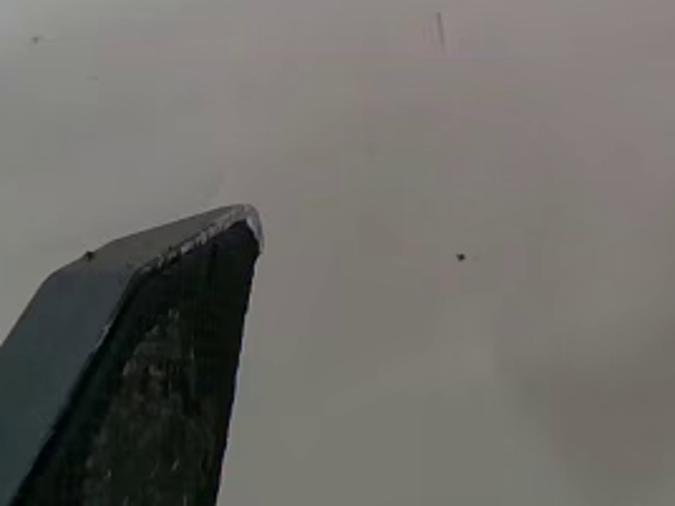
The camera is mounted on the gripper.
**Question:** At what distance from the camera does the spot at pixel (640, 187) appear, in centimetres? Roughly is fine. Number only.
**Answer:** 14

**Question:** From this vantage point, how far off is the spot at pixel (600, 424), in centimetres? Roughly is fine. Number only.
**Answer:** 13

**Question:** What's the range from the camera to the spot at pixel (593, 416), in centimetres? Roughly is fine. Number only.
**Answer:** 13

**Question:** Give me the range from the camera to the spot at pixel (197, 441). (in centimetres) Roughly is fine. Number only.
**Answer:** 9

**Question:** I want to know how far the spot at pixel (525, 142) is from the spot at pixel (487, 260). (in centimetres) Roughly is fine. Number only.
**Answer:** 2

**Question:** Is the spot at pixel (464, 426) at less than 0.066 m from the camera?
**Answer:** No.

